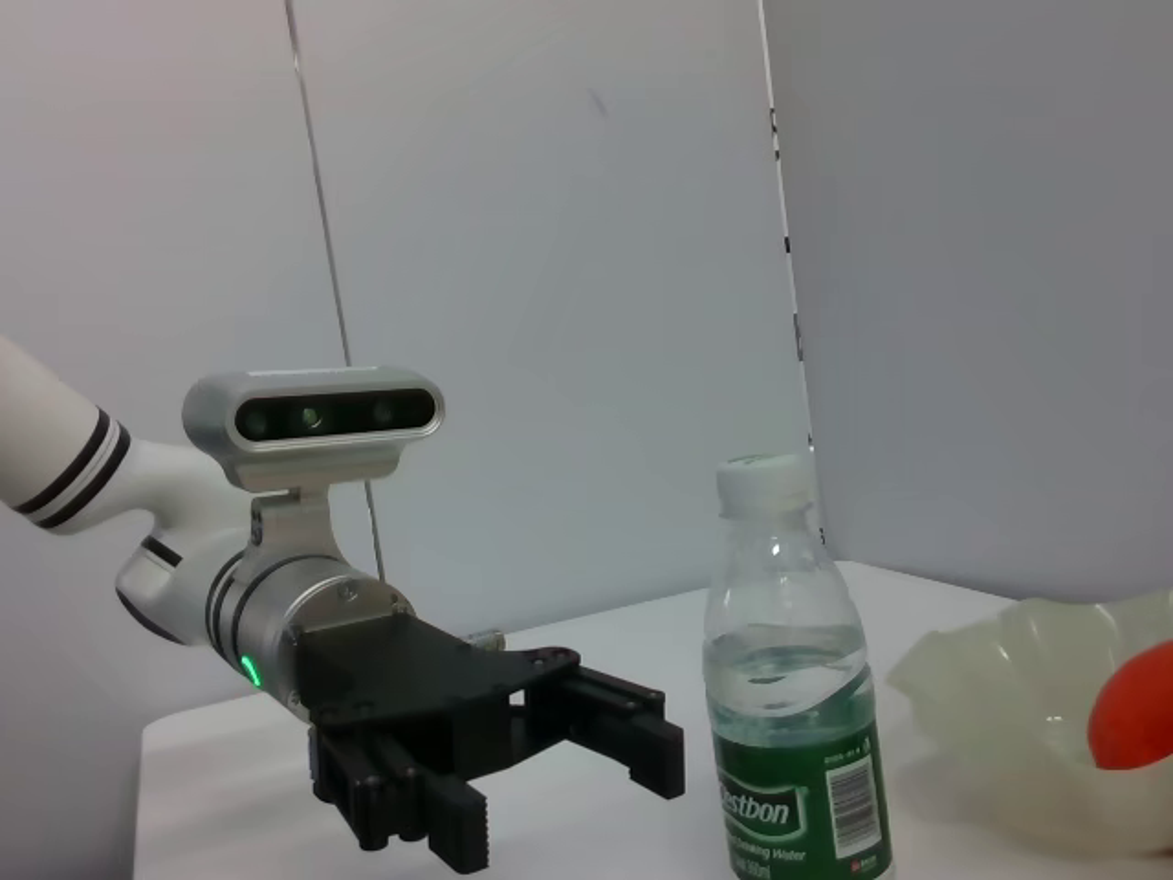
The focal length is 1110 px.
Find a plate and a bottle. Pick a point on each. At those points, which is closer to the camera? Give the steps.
Plate: pixel (1027, 715), depth ≈ 54.5 cm
Bottle: pixel (796, 706), depth ≈ 37.8 cm
Depths: 37.8 < 54.5
Closer: bottle
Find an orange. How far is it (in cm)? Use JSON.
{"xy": [1137, 706], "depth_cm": 45.4}
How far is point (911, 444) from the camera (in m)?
0.911
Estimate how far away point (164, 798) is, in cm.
64.1
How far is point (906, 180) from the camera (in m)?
0.864
